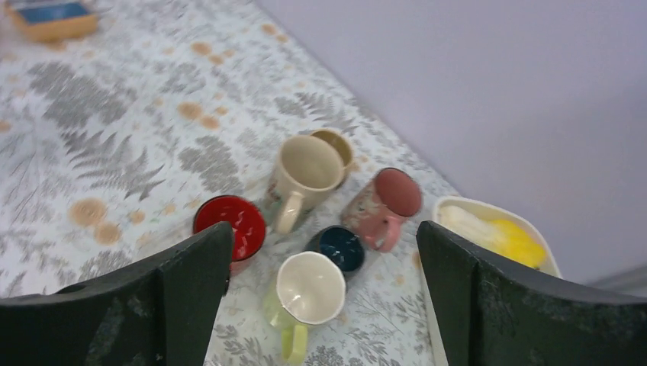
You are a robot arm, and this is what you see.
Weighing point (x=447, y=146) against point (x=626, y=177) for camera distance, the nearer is point (x=626, y=177).
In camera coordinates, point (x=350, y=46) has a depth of 748 millimeters.
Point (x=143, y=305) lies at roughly 78 millimeters from the camera.
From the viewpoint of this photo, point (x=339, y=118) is 730 millimeters away.
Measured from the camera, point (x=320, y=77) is 786 millimeters away.
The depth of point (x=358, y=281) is 529 millimeters.
